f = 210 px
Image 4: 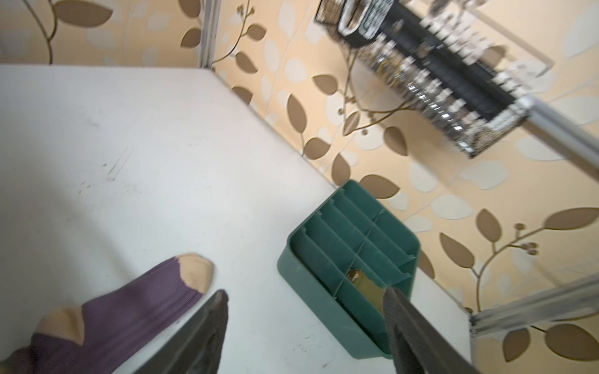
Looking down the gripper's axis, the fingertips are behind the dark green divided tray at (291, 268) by 0.200m.
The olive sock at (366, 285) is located 0.337m from the end effector's fingertips.
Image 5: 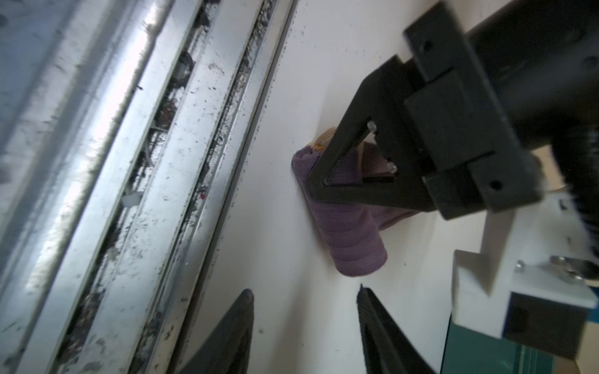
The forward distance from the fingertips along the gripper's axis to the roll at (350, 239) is 0.053m.
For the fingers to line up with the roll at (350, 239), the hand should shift 0.032m right.
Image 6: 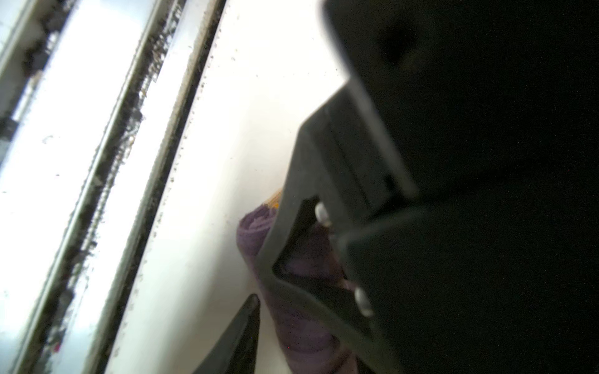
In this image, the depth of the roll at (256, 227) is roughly 0.093m.
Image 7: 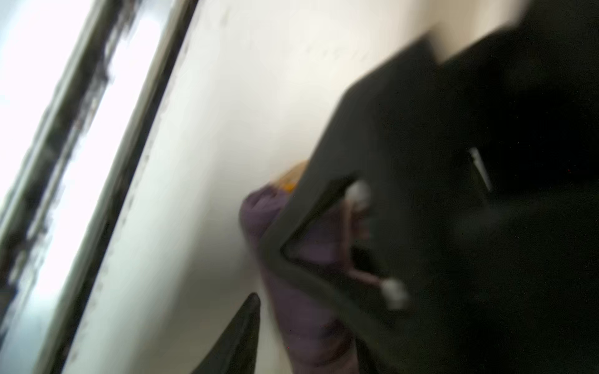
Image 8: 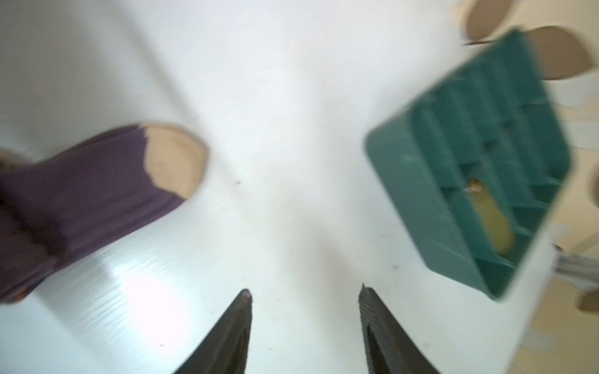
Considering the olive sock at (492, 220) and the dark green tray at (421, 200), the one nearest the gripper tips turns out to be the dark green tray.
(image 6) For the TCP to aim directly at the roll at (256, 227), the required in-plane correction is 0.021m left and 0.029m up.
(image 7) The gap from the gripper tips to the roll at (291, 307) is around 0.010m.
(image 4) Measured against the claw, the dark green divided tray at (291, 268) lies left.
